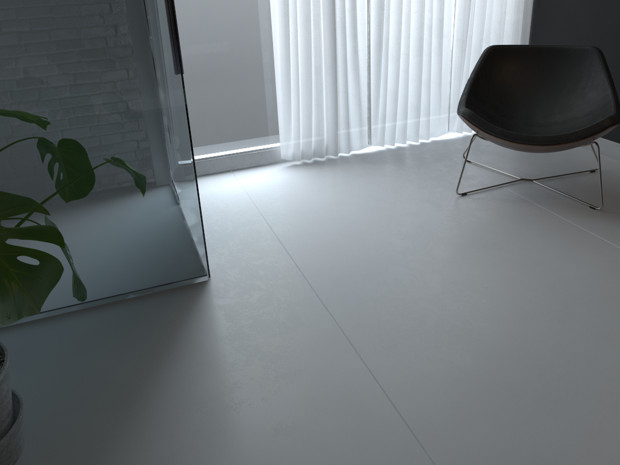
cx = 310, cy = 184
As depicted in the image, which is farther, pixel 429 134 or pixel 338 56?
pixel 429 134

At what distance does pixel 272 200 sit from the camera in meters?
2.89

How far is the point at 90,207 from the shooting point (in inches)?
75.4

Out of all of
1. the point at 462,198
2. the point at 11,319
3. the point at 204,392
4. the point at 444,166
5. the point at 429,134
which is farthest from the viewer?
the point at 429,134

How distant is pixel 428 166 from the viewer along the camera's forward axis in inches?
128

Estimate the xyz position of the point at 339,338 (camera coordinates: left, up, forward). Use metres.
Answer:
(-0.10, -0.52, 1.80)

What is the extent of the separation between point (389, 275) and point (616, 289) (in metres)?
0.83

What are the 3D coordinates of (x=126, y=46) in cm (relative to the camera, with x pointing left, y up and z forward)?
(61, 46, 178)

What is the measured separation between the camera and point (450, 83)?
360cm

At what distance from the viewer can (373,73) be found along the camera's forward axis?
339 cm

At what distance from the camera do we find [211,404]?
5.10 feet

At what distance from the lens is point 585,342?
172cm

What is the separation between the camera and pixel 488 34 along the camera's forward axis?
11.7 ft

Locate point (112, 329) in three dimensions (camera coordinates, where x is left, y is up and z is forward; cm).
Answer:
(70, -52, 191)

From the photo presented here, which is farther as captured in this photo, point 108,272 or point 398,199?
point 398,199

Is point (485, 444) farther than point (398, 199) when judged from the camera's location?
No

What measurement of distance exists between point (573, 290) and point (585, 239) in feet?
1.46

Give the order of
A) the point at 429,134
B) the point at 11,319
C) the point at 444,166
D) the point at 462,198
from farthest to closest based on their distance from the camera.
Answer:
the point at 429,134, the point at 444,166, the point at 462,198, the point at 11,319

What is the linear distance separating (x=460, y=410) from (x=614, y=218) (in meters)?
1.51

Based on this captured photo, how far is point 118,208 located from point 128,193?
0.07 m

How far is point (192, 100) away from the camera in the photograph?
125 inches

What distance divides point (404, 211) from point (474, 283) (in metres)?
0.69

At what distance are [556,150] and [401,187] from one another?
0.81 m
